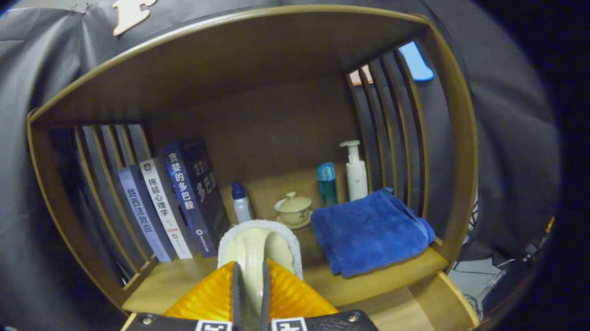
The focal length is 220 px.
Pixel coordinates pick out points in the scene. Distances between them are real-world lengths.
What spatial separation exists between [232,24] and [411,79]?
0.26m

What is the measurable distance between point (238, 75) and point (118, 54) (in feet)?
1.85

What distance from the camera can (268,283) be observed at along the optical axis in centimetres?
10.1

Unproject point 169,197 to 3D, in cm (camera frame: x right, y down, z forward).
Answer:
(-23.2, 6.7, 34.8)

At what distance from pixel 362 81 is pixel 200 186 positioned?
418 mm

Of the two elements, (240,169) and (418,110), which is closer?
(418,110)

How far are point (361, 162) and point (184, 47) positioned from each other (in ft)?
1.32

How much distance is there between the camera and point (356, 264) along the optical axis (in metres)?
0.26

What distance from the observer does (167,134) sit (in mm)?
465

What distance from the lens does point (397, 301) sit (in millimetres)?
297

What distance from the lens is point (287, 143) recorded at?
0.51m

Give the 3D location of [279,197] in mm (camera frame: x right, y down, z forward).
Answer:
(-37, 90, 531)

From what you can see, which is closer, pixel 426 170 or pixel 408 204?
pixel 426 170

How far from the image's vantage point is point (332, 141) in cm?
52.2

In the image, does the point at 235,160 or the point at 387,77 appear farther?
the point at 235,160

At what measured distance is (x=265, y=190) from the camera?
1.717 ft

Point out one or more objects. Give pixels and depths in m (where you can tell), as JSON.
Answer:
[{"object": "pale wooden drawer", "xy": [427, 316]}, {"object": "small blue-capped bottle", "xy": [240, 201], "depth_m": 0.427}, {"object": "blue bottle", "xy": [327, 184], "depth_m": 0.443}, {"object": "white pump bottle", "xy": [354, 170], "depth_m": 0.456}, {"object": "lidded teacup", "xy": [293, 208], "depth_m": 0.427}, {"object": "cream brush", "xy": [259, 245], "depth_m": 0.145}]

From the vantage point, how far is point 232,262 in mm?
127
